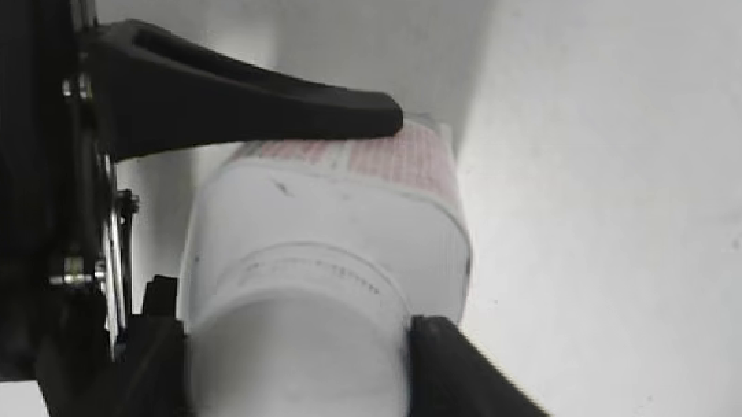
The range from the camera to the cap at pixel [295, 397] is 4in.
